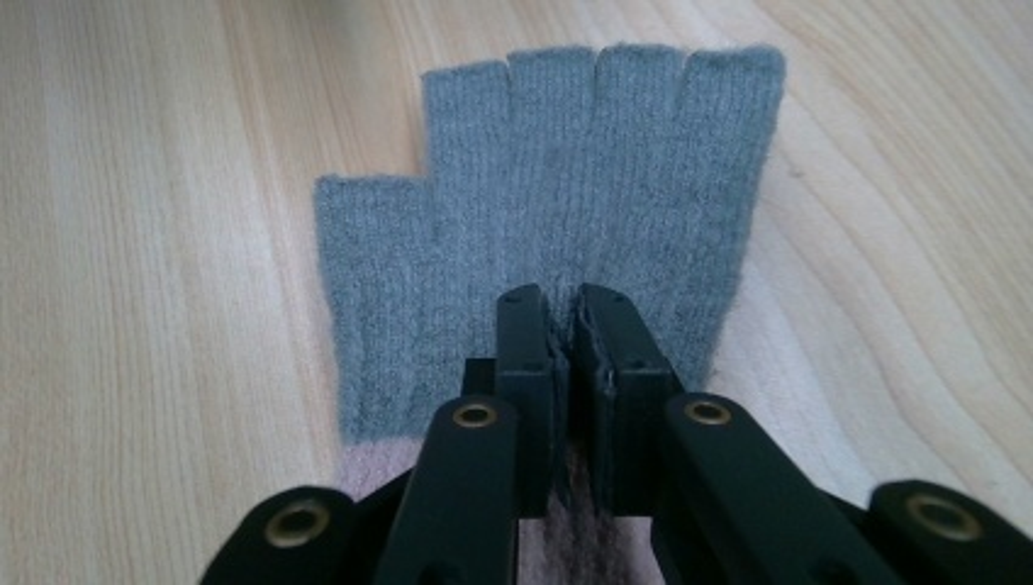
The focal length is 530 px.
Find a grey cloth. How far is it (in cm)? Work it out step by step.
Location: (600, 149)
Edges: (323, 263), (750, 206)
Size in pixels = sqrt((750 - 323)**2 + (263 - 206)**2) = 431 px
Actual size ~ 9.9 cm
Distance = focal length * actual size / size in pixels = 530 * 9.9 / 431 = 12.2 cm
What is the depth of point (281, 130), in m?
0.163
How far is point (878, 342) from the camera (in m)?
0.138
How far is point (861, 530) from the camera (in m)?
0.056
